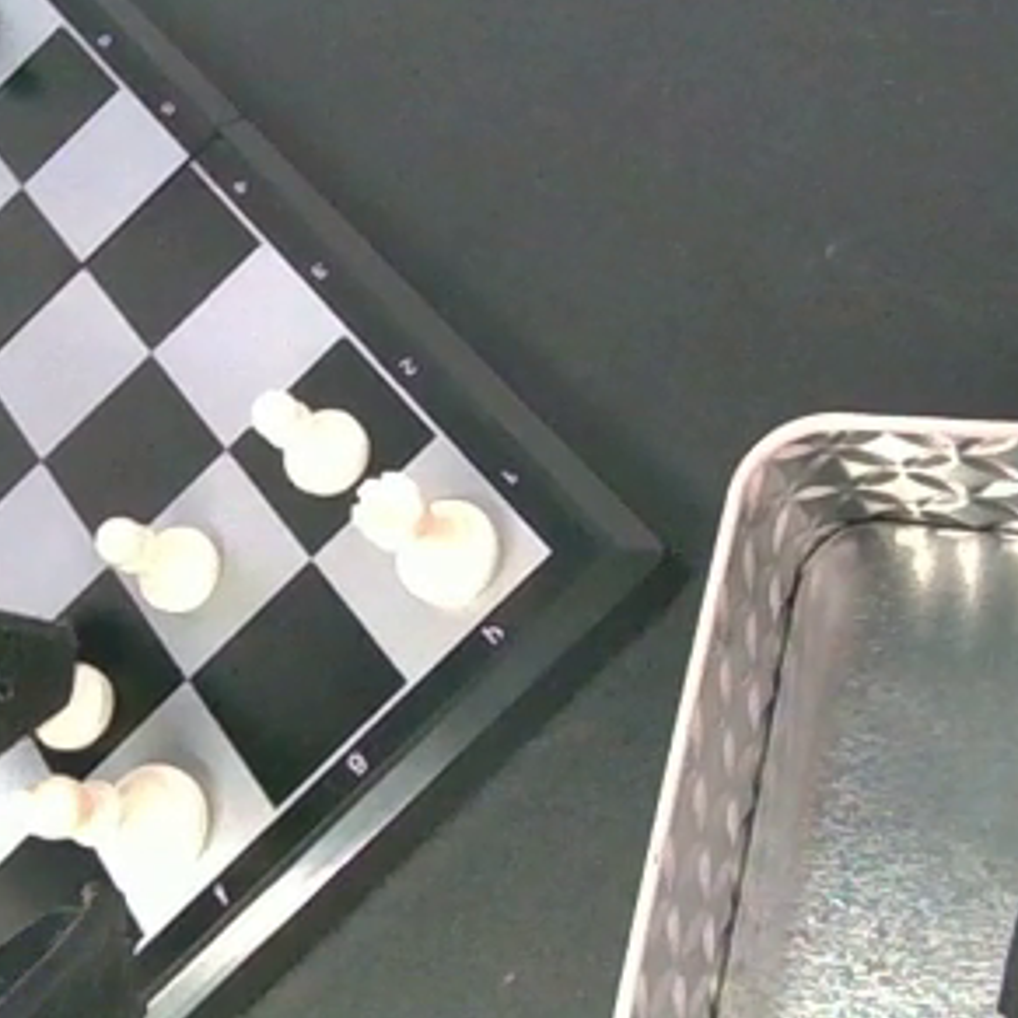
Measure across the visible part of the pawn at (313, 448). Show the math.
Real size ≈ 1.9 cm
Edge pixels: (260, 432), (364, 464)
Size in pixels = √((364 − 260)² + (464 − 432)²) = 109 px
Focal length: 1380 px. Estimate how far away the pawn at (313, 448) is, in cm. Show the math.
Distance from the camera = focal length × real size ÷ size in pixels = 1380 × 1.9 ÷ 109 = 24.1 cm
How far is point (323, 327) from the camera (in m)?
0.263
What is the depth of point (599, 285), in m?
0.262
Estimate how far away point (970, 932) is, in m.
0.199
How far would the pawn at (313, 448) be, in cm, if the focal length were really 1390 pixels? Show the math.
Distance from the camera = focal length × real size ÷ size in pixels = 1390 × 1.9 ÷ 109 = 24.2 cm
